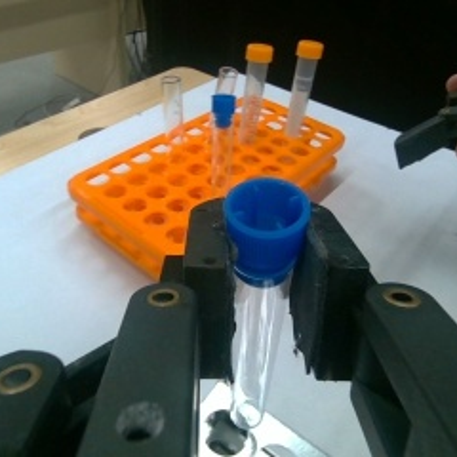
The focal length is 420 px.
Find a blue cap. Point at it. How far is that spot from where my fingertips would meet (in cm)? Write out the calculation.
Where the fingertips would meet: at (251, 235), depth ~ 11.2 cm
Blue cap: at (267, 204), depth ~ 10.1 cm
Ahead = object depth - fingertip depth = 10.1 - 11.2 = -1.1 cm
Right of the fingertips ~ 0.3 cm
Down from the fingertips ~ -0.8 cm
Distance = sqrt(ahead**2 + right**2 + down**2) = sqrt((-1.1)**2 + 0.3**2 + (-0.8)**2) = 1.4 cm
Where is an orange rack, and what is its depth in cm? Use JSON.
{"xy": [136, 195], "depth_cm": 31.2}
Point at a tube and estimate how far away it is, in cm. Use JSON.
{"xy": [309, 48], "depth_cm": 34.9}
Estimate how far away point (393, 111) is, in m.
1.073
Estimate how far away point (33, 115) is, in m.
1.842
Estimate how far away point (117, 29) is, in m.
1.761
